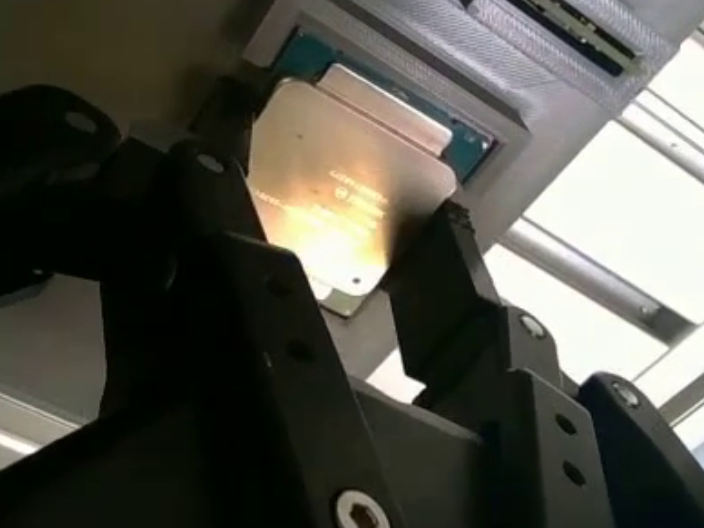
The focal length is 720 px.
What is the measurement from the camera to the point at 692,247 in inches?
7.32

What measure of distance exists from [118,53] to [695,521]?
0.125 m

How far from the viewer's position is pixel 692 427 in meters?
0.221

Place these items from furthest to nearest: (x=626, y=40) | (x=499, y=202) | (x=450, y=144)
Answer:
(x=499, y=202)
(x=450, y=144)
(x=626, y=40)

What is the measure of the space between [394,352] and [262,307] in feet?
0.379

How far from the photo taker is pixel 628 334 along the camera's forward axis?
20.1cm

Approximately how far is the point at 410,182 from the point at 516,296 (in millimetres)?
62

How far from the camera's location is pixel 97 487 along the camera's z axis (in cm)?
6.4

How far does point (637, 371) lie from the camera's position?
0.210 m

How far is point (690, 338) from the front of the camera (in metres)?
0.204

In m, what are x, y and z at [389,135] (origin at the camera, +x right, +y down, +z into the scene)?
(0.007, -0.025, 0.138)

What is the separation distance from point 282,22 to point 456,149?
0.043 metres

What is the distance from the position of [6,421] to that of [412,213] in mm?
140

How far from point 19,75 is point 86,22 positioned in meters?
0.019

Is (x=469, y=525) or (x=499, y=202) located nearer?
(x=469, y=525)

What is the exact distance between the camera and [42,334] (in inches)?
7.08

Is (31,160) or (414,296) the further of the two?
(414,296)

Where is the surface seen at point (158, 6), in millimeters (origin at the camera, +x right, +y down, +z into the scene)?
(-38, -50, 134)

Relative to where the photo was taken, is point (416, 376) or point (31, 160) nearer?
point (31, 160)

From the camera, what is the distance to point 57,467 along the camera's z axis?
65mm

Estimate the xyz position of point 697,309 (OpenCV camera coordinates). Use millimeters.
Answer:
(91, 12, 197)

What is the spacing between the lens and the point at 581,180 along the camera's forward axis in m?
0.172

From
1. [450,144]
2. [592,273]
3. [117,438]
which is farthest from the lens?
[592,273]
